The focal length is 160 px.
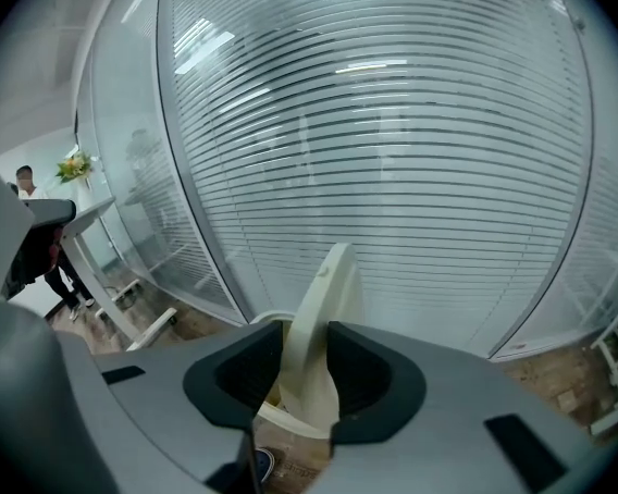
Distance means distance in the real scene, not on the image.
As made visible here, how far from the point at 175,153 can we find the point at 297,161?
1.220 ft

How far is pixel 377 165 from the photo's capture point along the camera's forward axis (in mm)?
232

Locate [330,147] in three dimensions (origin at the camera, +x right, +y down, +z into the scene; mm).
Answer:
(35, -163, 241)

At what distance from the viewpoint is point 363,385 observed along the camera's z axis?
0.065 m

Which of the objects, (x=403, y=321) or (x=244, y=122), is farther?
(x=403, y=321)

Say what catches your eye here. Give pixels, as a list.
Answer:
- cream lid (330, 285)

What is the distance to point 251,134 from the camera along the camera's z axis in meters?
0.268

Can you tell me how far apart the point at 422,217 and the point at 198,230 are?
0.594m

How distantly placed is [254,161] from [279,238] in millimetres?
185

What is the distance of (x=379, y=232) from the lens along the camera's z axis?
295mm

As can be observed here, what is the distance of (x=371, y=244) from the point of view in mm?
315

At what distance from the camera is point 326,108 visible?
205mm

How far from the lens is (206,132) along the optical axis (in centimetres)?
29.3

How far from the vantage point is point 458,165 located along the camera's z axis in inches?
7.14

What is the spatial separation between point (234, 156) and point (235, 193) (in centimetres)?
8.8

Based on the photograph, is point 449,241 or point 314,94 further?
point 449,241

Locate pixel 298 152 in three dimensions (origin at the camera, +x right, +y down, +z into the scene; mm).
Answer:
(-19, -165, 263)
